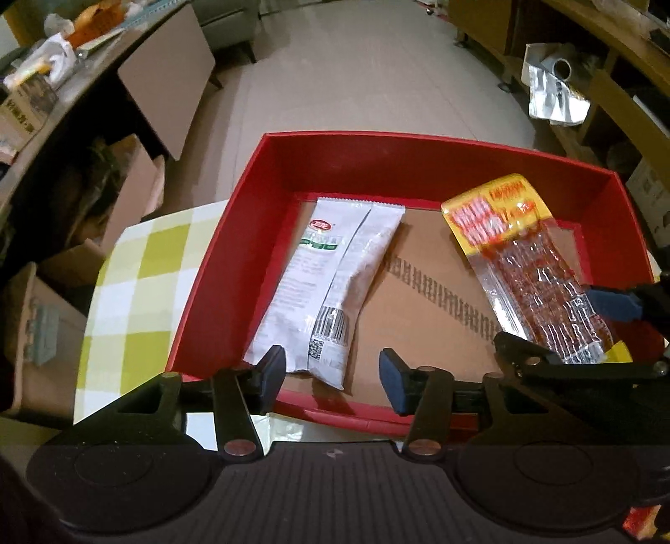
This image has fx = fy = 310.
**Question:** How far is pixel (124, 344) from where the picture was taken? No need to be exact.
**Answer:** 229 millimeters.

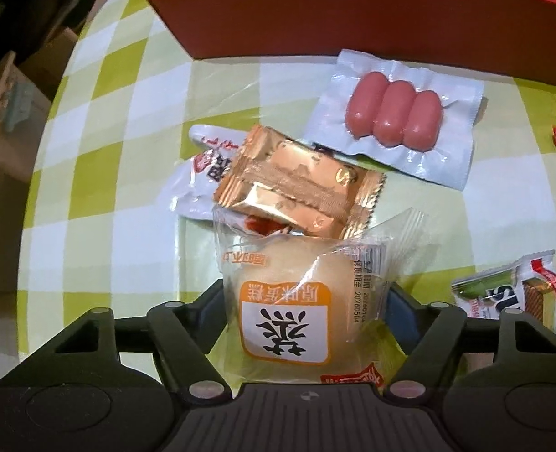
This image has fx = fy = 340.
**Question:** How far is pixel (525, 239) from where the picture was taken? No need to be exact.
**Answer:** 141 millimeters.

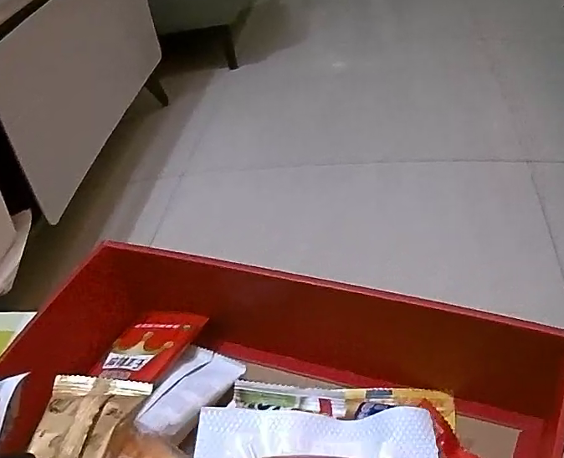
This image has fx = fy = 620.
**Question:** How far is pixel (506, 131) from where the picture was taken? No need to be exact.
**Answer:** 1047 millimeters.

